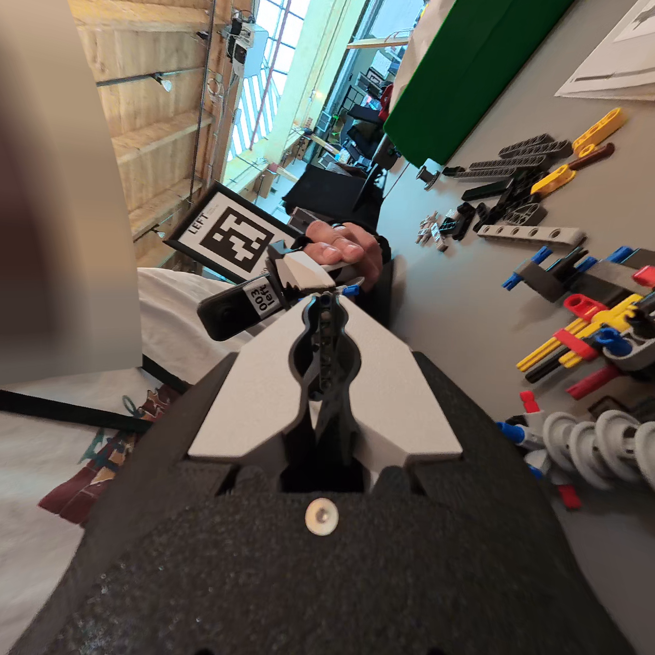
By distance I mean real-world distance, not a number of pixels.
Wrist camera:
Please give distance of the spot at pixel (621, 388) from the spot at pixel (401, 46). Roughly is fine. The spot at pixel (621, 388) and the spot at pixel (401, 46) are 648 cm apart.
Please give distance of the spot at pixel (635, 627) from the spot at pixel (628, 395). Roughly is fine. The spot at pixel (635, 627) and the spot at pixel (628, 395) are 6 cm apart.
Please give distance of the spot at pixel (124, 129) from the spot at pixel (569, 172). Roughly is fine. The spot at pixel (124, 129) and the spot at pixel (569, 172) are 490 cm apart.
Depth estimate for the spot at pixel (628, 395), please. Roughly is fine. From where the picture was taken, the spot at pixel (628, 395) is about 10 cm away.
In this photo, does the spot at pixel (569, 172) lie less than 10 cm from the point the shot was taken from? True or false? False.
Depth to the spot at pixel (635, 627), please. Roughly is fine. The distance between the lens and the spot at pixel (635, 627) is 7 cm.
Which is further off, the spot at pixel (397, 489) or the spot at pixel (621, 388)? When the spot at pixel (397, 489) and the spot at pixel (621, 388) are compared by camera distance, the farther is the spot at pixel (621, 388).
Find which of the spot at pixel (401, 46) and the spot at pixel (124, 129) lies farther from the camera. For the spot at pixel (401, 46) versus the spot at pixel (124, 129), the deeper object is the spot at pixel (401, 46).
